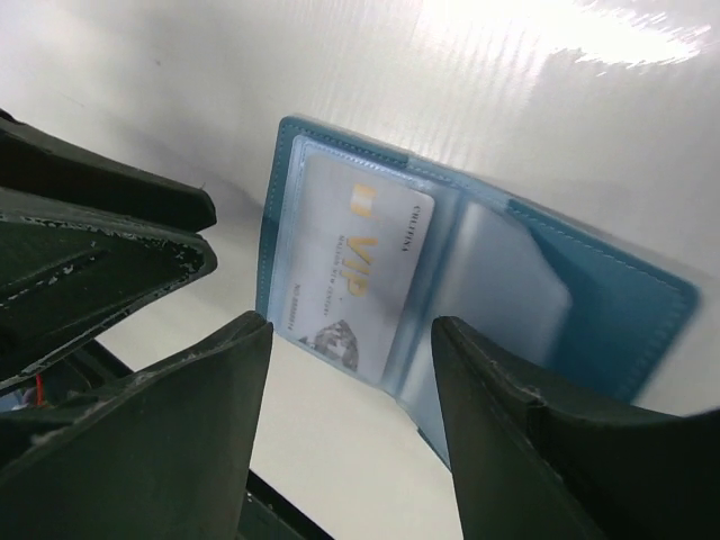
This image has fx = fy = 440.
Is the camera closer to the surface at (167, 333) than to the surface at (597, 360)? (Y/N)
N
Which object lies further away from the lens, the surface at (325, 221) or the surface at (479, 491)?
The surface at (325, 221)
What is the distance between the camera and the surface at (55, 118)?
About 246 millimetres
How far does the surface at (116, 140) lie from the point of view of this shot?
About 228 millimetres
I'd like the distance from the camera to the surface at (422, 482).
About 211 millimetres
